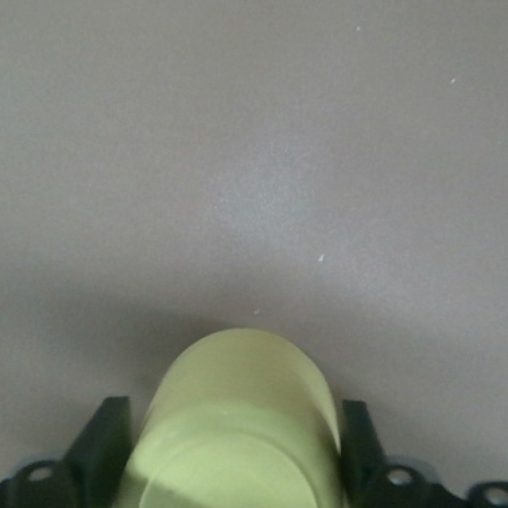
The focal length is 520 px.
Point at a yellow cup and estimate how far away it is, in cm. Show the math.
Pixel: (232, 473)
Endpoints: (138, 443), (338, 443)
Apparent size = 338 - 138 = 200 px
Physical size: about 5.2 cm
Depth = focal length * physical size / apparent size = 520 * 5.2 / 200 = 13.5 cm
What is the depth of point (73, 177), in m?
0.212
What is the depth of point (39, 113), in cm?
21.5
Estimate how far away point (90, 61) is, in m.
0.217
